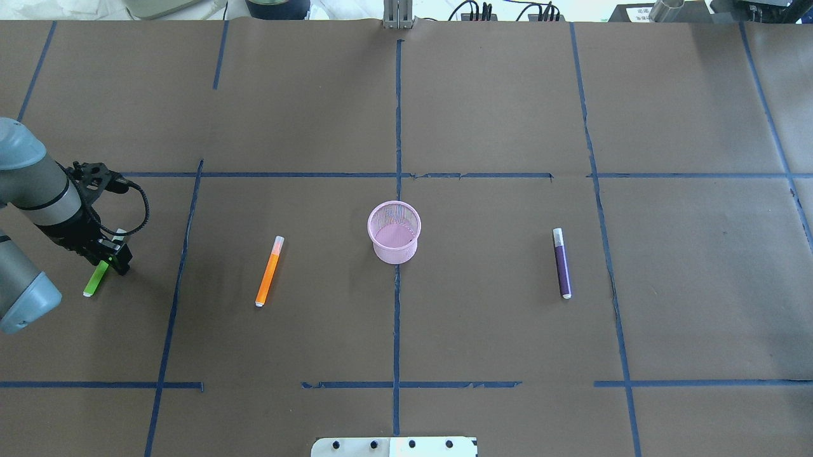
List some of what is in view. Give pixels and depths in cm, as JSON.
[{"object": "aluminium frame post", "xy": [397, 14], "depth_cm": 98.9}, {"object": "blue pot with lid", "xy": [268, 9], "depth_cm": 109.6}, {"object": "steel cup", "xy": [660, 12], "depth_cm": 108.0}, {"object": "purple highlighter pen", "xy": [563, 270], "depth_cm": 82.4}]
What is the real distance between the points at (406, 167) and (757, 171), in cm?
71.5
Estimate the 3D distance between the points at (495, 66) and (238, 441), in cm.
89.3
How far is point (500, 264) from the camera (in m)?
0.833
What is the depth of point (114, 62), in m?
0.987
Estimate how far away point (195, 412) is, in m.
0.738
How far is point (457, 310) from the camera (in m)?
0.799
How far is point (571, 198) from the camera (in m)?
0.887
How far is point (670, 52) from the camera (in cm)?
102.0
